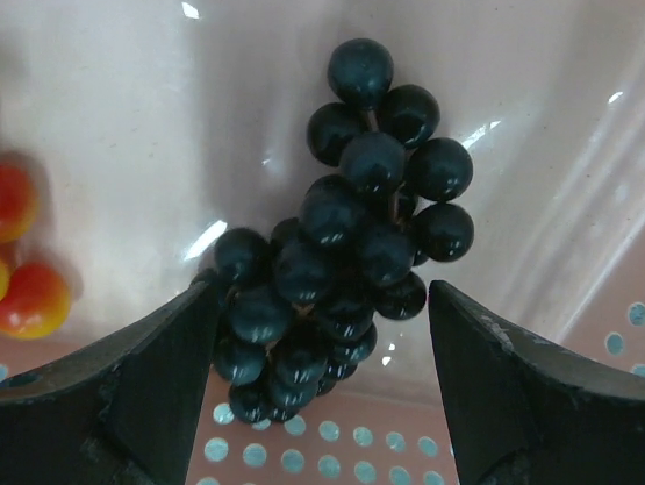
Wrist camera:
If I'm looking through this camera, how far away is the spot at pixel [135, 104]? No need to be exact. 139 millimetres
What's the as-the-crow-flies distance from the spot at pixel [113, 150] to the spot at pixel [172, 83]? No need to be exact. 31 millimetres
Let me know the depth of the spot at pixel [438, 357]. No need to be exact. 132 millimetres
